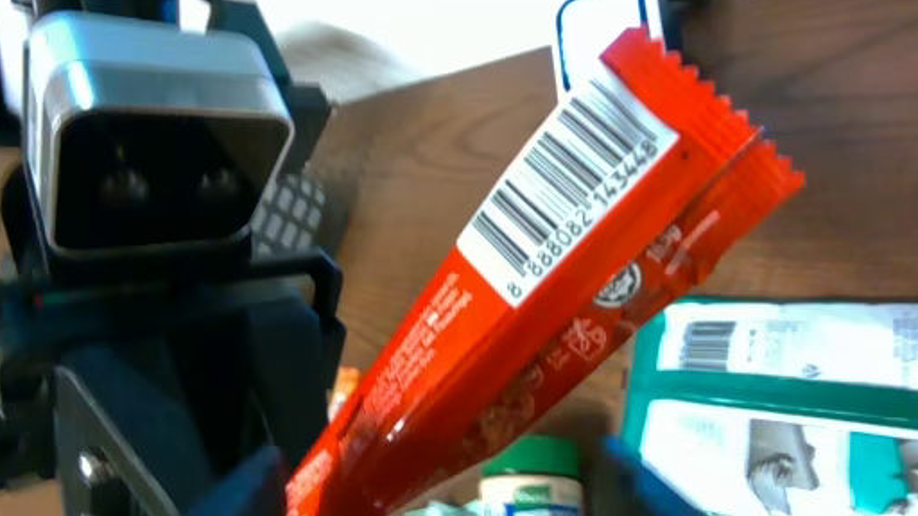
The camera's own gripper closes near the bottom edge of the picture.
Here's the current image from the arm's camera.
Could you work out the full three-part move from my fingertips to the packet at pixel column 639, row 138? Give it in cm. Answer: right by 2.7 cm, up by 5.7 cm and forward by 0.3 cm
Robot, how far are your fingertips from the jar? Give it in cm. Answer: 29.0 cm
Looking at the gripper, is the barcode at pixel column 707, row 341 off to its left or its right? Answer: right
fingertips to the barcode at pixel column 707, row 341, forward component along the gripper's pointing direction only? Give it in cm. Answer: 24.8 cm
